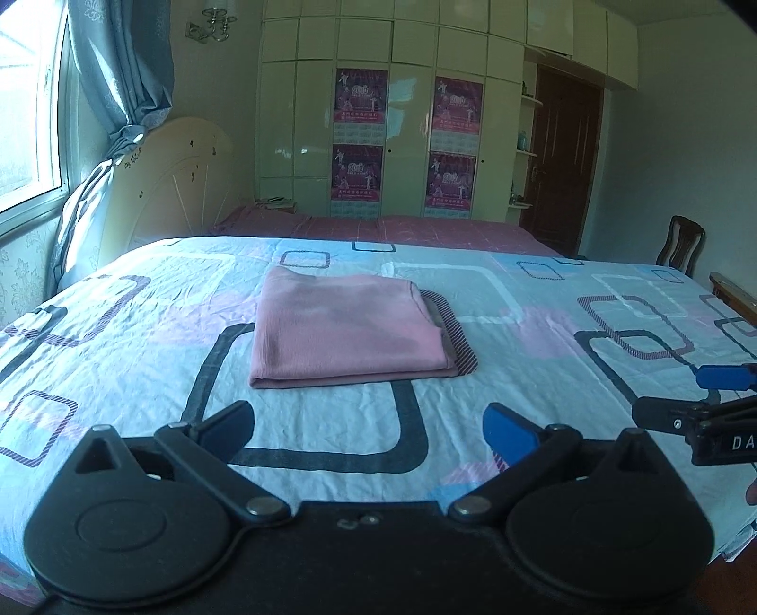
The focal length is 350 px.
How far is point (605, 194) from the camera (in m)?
2.921
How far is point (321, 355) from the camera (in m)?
0.406
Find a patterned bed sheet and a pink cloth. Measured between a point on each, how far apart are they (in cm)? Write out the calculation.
Patterned bed sheet: pixel (568, 340), depth ≈ 52.4 cm
Pink cloth: pixel (321, 331), depth ≈ 43.6 cm
Difference in the image plane ≈ 39.3 cm
Depth difference = 52.4 - 43.6 = 8.8 cm
Total distance = √(difference in the image plane² + depth difference²) = √(39.3² + 8.8²) = 40.3 cm
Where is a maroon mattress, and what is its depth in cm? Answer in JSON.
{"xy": [250, 221], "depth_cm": 191.0}
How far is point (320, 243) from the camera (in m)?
0.861
